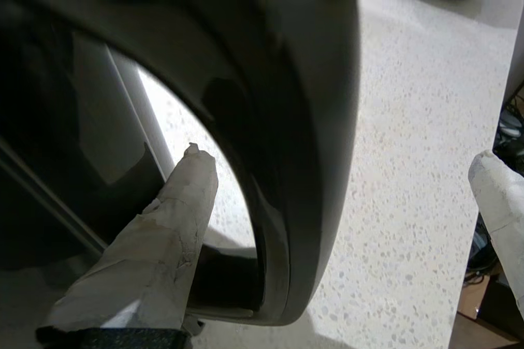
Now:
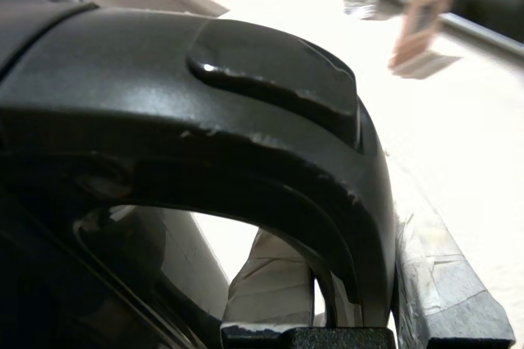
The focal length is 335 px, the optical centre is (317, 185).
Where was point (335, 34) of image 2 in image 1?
out of view
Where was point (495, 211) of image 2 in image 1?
[400, 156]
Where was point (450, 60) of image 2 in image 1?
out of view
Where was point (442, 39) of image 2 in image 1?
out of view
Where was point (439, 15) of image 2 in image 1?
out of view
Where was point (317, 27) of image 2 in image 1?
out of view
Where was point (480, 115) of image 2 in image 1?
[373, 46]
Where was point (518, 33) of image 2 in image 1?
out of view
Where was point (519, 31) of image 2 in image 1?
out of view
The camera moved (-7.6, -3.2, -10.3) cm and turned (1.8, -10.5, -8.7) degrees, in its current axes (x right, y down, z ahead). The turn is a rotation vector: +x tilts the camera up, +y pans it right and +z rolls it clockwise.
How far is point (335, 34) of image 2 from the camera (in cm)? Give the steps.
Same point in image 1: out of view, so can't triangulate
Estimated depth ≈ 52.6 cm
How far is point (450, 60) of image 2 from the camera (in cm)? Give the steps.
Same point in image 1: out of view, so can't triangulate
Estimated depth ≈ 53.8 cm
